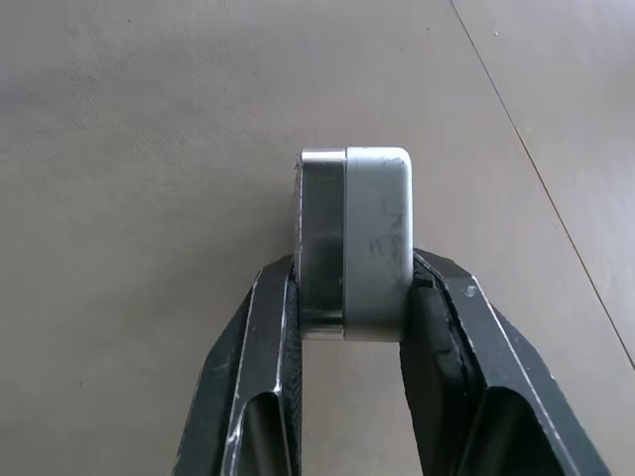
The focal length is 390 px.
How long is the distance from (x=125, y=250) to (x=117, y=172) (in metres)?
0.021

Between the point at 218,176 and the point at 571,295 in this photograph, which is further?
the point at 571,295

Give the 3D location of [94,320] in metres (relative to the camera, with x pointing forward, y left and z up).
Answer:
(0.097, 0.054, -0.021)

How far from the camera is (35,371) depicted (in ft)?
0.296

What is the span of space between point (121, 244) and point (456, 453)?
0.090m

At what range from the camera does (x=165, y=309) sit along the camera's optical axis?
103 millimetres

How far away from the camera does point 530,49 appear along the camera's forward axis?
7.40 inches

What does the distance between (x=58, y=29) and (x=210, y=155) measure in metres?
0.051

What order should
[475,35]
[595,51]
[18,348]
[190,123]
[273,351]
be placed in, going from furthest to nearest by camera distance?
[595,51] → [475,35] → [190,123] → [18,348] → [273,351]

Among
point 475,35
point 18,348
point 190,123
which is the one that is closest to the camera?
point 18,348

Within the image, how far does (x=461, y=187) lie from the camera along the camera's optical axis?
155 mm

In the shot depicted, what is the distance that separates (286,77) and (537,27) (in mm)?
145

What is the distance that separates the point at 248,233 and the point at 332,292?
0.046 meters

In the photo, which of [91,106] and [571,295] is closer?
[91,106]

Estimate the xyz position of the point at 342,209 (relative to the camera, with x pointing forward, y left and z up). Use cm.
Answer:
(8.0, -0.6, 0.5)

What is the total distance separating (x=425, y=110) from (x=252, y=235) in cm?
8.7

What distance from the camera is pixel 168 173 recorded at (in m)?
0.110

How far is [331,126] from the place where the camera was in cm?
13.4

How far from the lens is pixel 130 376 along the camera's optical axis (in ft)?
0.318

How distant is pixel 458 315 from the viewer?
6.5cm

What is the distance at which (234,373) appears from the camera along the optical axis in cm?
6.0

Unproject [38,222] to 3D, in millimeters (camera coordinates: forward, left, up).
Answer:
(96, 68, 3)
